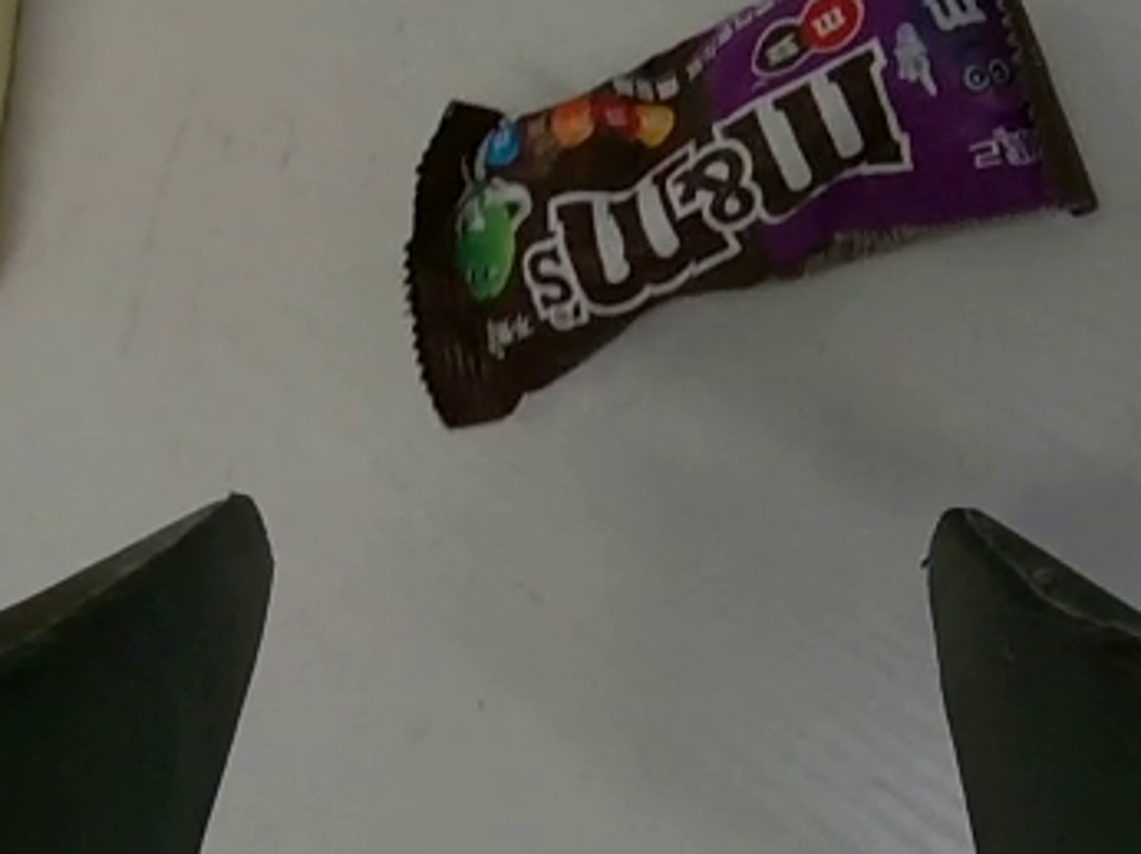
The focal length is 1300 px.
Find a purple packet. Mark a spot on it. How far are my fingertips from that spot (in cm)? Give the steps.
Where the fingertips would meet: pixel (595, 539), depth ≈ 14.9 cm
Purple packet: pixel (872, 110), depth ≈ 20.3 cm
Forward = object depth − fingertip depth = 20.3 − 14.9 = 5.4 cm
Right of the fingertips ≈ 4.1 cm
Down from the fingertips ≈ -6.1 cm
Straight-line distance = √(forward² + right² + down²) = √(5.4² + 4.1² + (-6.1)²) = 9.1 cm
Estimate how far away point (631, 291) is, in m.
0.217
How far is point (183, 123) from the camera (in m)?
0.301
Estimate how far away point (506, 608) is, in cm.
26.3
